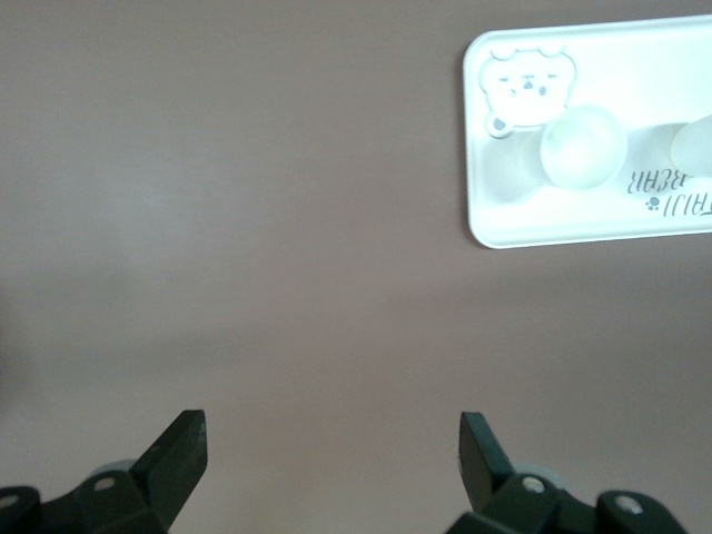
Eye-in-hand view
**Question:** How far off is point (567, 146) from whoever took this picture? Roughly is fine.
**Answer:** 430 millimeters, roughly.

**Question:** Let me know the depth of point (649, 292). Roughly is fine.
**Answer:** 490 millimeters or so.

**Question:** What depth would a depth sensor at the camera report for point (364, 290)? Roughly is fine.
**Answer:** Somewhere near 483 millimeters.

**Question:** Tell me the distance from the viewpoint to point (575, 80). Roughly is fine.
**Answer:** I'd estimate 449 millimeters.

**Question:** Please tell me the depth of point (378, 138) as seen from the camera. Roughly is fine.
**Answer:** I'd say 457 millimeters.

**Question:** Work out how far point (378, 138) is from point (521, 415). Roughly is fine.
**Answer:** 361 millimeters

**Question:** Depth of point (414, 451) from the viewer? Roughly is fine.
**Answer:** The depth is 517 millimeters.

